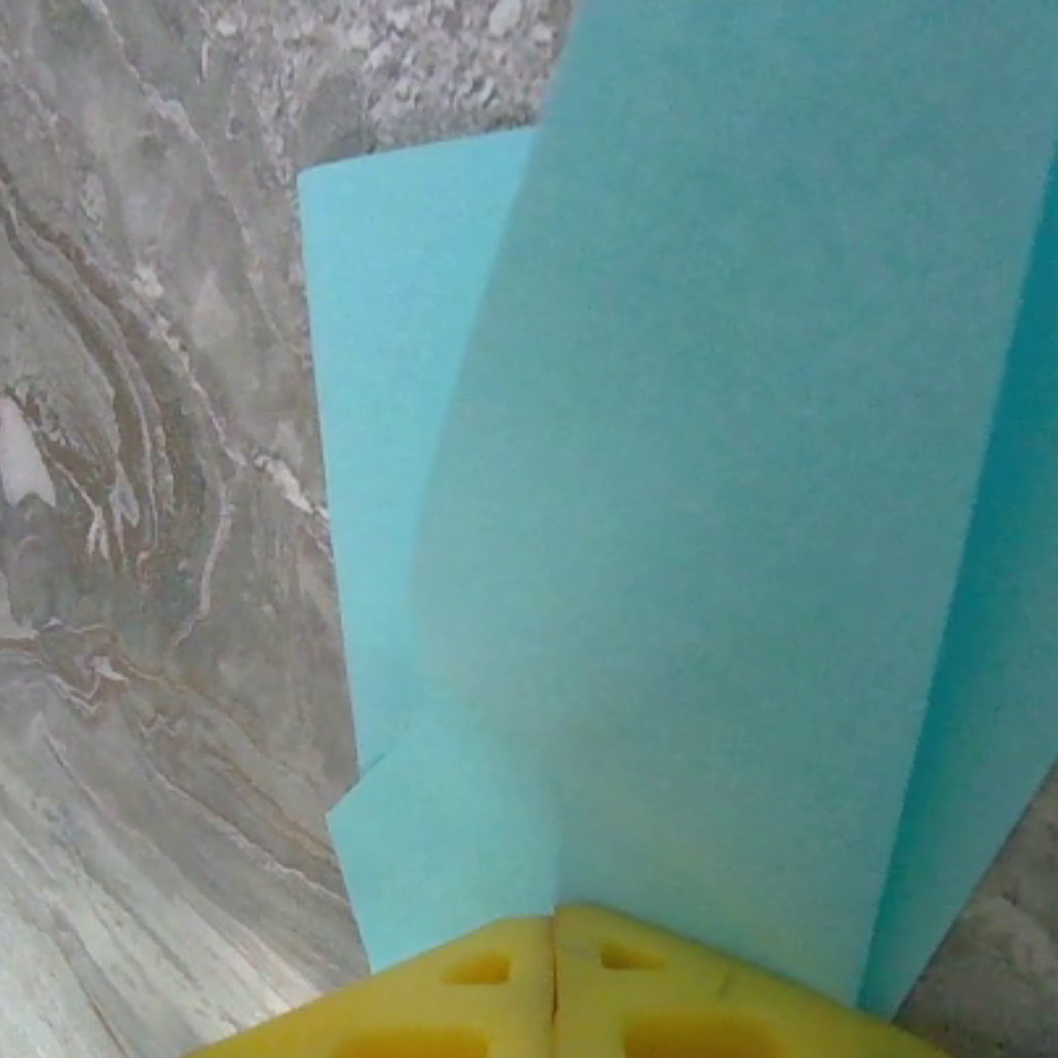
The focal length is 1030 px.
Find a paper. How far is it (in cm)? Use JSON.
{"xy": [657, 715], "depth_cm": 8.0}
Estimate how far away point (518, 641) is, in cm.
9.0
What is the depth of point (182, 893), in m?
0.16
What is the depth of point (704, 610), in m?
0.07
